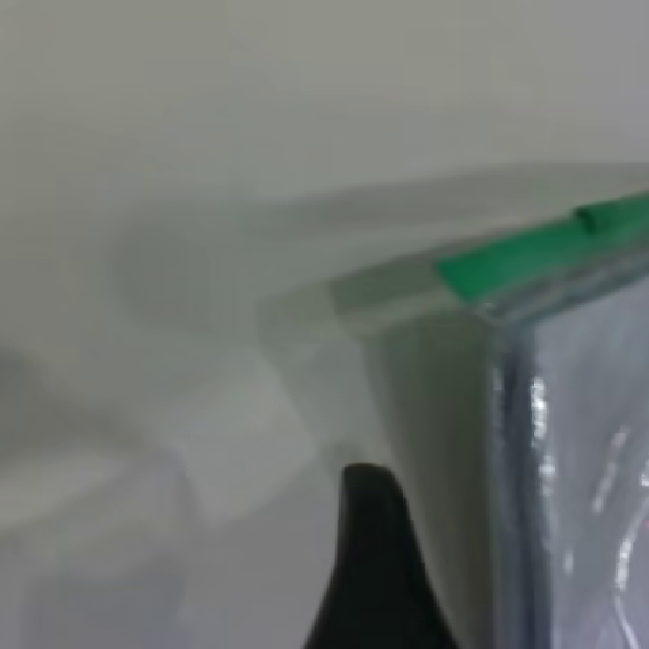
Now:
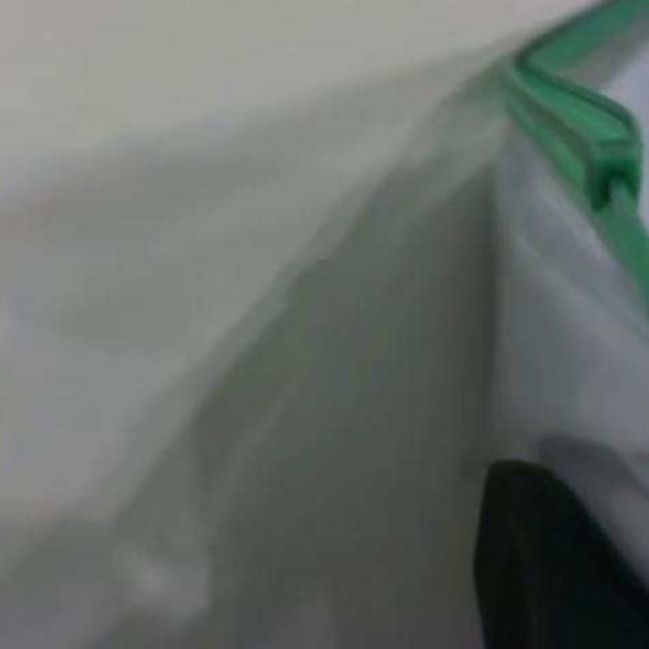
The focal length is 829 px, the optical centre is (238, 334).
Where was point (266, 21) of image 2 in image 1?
[565, 92]
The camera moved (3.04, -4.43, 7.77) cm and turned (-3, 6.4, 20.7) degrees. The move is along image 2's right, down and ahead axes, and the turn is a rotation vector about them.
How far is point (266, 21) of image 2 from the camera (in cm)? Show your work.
Same point in image 1: (565, 92)
Lens distortion: small
Without the rotation = (565, 92) rotated by (3, -6.4, -20.7) degrees = (358, -30)
Disparity in x = 358 − 266 = 92 px
Pixels from centre = 358 − 238 = 120 px
Depth = (focal length × move right − pixels from centre × move ahead) ÷ disparity = (829 × 3.04 − 120 × 7.77) ÷ 92 = (2520.16 − 932.4) ÷ 92 = 1587.76 ÷ 92 = 17.3 cm
